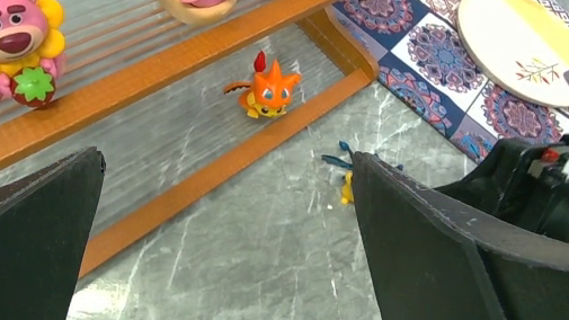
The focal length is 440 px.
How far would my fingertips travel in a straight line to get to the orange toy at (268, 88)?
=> about 230 mm
